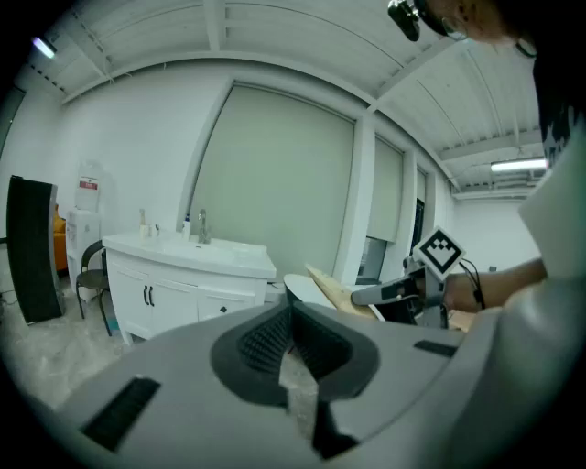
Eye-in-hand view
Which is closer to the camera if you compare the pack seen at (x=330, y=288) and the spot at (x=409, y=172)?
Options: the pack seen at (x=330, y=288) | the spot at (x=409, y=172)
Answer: the pack seen at (x=330, y=288)
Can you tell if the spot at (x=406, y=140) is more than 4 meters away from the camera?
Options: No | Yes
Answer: No
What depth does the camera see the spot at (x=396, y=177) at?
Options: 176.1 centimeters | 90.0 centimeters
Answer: 176.1 centimeters
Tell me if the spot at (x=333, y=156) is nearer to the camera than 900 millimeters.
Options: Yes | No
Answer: No
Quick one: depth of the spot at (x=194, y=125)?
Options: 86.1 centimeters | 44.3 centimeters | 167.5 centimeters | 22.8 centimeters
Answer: 86.1 centimeters
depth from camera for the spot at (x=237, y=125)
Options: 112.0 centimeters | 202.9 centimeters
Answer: 112.0 centimeters
